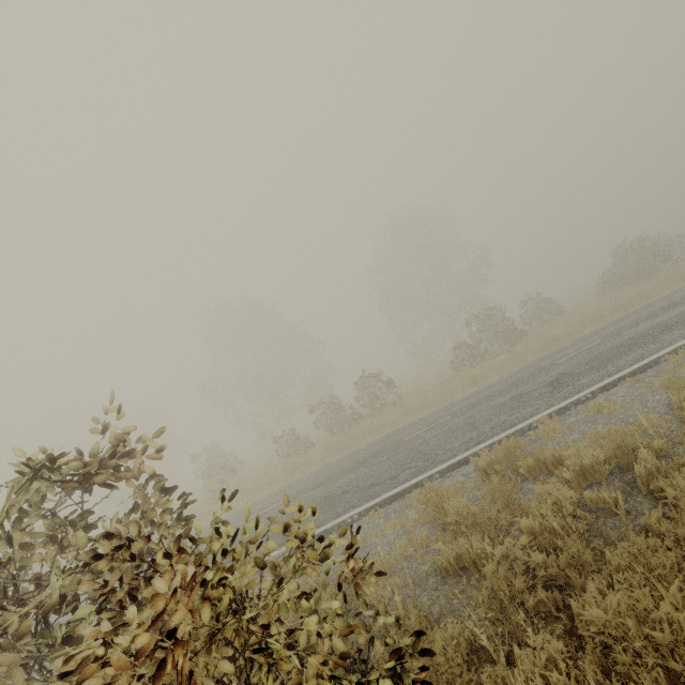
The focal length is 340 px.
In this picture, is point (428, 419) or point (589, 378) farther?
point (428, 419)

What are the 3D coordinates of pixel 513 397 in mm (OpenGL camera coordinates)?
(4949, -1598, -9930)

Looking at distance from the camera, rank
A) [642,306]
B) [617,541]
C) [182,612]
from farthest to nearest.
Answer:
[642,306] > [617,541] > [182,612]

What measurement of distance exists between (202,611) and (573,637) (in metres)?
3.36

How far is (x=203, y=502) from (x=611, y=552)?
65.3 ft

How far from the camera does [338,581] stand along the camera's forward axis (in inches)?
87.0

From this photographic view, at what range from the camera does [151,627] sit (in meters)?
1.16

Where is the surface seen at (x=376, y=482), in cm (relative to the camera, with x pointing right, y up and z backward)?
(83, -346, -848)

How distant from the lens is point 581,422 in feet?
22.2

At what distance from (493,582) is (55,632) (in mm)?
3797

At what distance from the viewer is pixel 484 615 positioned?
304cm

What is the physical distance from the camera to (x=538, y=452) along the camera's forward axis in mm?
5641

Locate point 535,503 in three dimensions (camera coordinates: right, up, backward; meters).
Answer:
(2.55, -2.13, -4.52)

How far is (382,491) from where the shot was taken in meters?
7.73

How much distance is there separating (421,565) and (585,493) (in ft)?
7.62

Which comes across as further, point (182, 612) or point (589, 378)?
point (589, 378)

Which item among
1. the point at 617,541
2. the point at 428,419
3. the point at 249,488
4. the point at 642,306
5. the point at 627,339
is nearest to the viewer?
the point at 617,541

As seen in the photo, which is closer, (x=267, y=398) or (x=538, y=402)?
(x=538, y=402)

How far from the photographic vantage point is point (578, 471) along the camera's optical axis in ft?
15.5
